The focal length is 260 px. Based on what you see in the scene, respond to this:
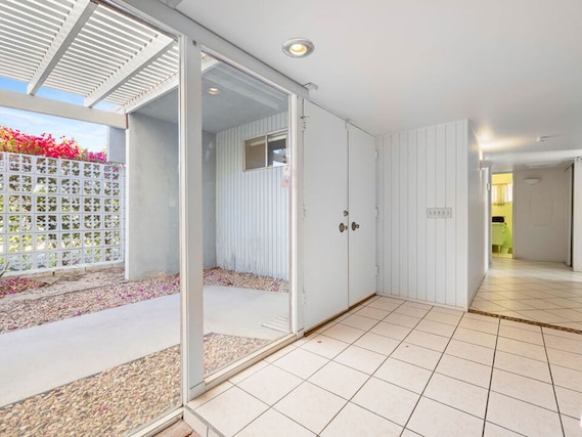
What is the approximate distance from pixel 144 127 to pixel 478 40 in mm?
2843

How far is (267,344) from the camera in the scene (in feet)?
7.66

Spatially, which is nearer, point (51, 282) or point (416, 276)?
point (51, 282)

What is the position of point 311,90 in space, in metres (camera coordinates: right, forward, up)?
(0.20, 2.51, 1.21)

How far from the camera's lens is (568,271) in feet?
17.1

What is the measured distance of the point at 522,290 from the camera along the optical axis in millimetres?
3952

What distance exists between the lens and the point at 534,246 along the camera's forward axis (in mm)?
6529

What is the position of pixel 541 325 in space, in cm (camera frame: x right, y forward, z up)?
(261, 264, -112)

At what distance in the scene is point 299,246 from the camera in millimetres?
2499

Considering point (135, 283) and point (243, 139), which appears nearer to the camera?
point (135, 283)

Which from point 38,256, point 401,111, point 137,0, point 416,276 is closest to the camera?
point 137,0

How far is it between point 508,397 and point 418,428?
28.0 inches

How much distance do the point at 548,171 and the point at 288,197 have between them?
24.8ft

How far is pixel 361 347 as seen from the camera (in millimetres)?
2311

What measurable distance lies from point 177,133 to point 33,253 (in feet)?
5.64

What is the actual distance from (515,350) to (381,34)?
2715 millimetres

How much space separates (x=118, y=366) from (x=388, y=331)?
2.35m

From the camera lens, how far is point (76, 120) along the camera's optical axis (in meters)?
2.41

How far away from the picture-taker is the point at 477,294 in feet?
12.4

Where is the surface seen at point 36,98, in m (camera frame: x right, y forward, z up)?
(-2.00, 2.18, 0.94)

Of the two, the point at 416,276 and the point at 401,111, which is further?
the point at 416,276

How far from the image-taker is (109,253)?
9.31 ft

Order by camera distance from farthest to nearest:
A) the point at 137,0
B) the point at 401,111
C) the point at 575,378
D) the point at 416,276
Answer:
the point at 416,276
the point at 401,111
the point at 575,378
the point at 137,0
